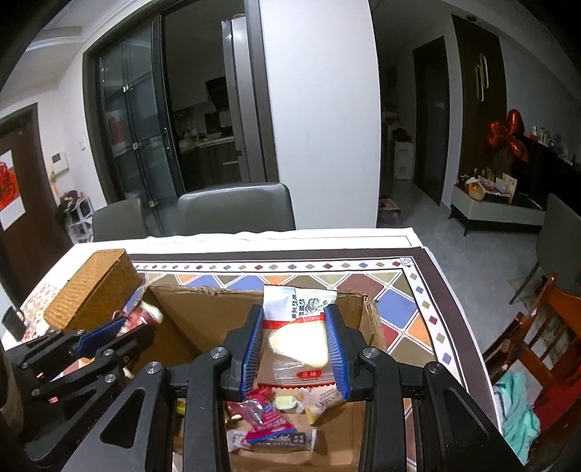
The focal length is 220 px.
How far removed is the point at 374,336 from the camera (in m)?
0.154

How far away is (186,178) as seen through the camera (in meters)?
1.478

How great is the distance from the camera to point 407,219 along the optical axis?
2.026m

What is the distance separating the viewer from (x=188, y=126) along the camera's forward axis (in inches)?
117.72

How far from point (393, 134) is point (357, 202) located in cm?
237.4

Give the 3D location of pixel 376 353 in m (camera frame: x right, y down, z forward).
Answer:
(0.030, 0.038, 0.072)

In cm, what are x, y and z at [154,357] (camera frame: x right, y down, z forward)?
(-15.7, 12.0, 19.6)

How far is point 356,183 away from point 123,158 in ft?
5.824

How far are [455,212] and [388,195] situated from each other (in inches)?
34.68

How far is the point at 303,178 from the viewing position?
123.7 centimetres

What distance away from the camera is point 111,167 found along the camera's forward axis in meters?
1.341

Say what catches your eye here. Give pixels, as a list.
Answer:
- white-and-clear snack bag [297, 337]

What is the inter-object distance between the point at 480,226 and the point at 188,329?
2542mm

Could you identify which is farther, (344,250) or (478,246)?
(478,246)

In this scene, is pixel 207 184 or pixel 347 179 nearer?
pixel 347 179

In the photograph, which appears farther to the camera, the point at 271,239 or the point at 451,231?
the point at 451,231

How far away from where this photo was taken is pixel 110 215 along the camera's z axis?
716 millimetres

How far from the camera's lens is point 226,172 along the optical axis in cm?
316.1
